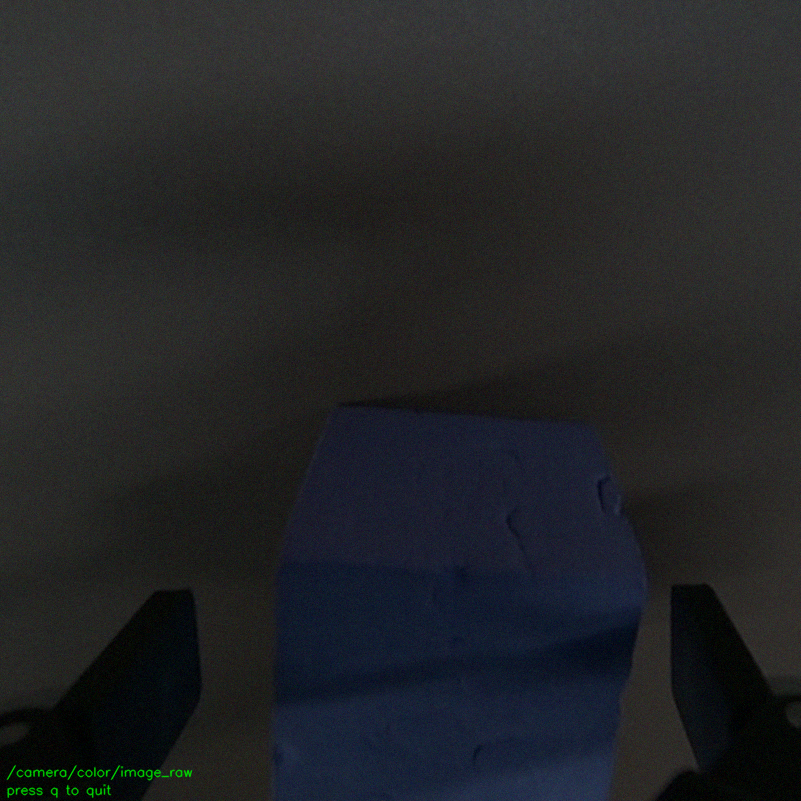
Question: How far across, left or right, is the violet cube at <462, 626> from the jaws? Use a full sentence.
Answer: Seen from the wrist camera, the violet cube at <462, 626> is offset from the fingertips by 0.6 centimetres to the right.

